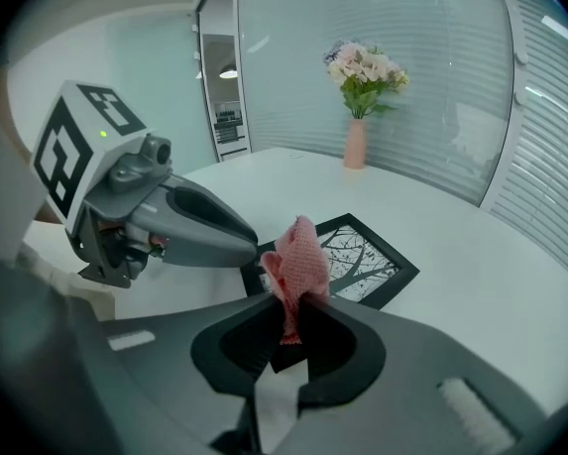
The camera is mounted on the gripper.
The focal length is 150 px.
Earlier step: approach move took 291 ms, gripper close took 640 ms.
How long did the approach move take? 291 ms
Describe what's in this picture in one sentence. A gripper holds a bunched pink cloth over a black-framed tree picture on a white table, with a second gripper carrying a marker cube on the left and a vase of flowers near a glass partition behind.
How far back from the lens is the point at (253, 280)? From the lens, the point at (253, 280) is about 133 millimeters away.
Is the point at (365, 262) farther from the camera than the pink cloth at pixel (299, 261), or is it the other way around? In this photo, of the point at (365, 262) and the pink cloth at pixel (299, 261), the more distant one is the point at (365, 262).
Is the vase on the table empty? No, it has flowers in it
Need to know if the point at (220, 176) is further from the camera than the point at (321, 274). True or false? true
Figure out the depth difference between the point at (191, 176) and the closer point at (418, 161) Depth-wise, the point at (191, 176) exceeds the point at (418, 161) by 142 millimeters.
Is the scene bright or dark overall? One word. Bright
